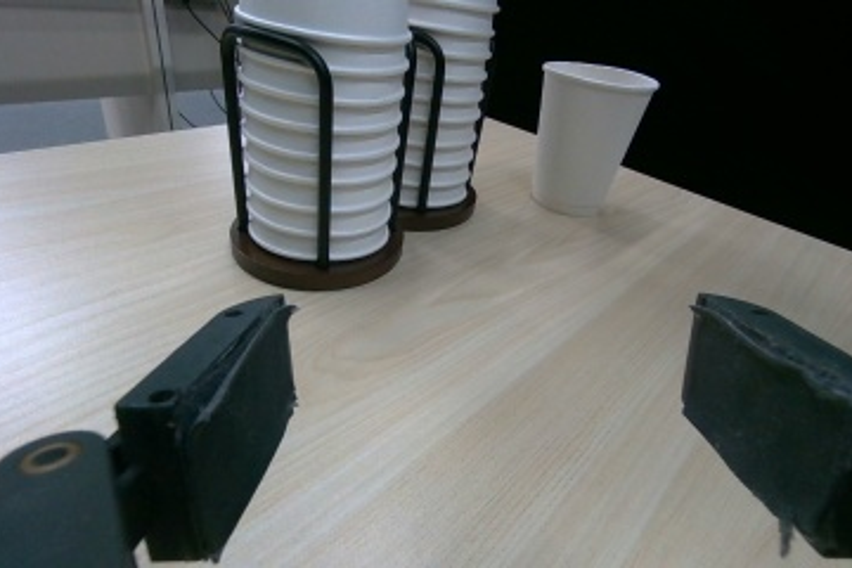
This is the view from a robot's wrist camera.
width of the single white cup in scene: 7.1 cm
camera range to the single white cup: 38.5 cm
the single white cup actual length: 12.1 cm
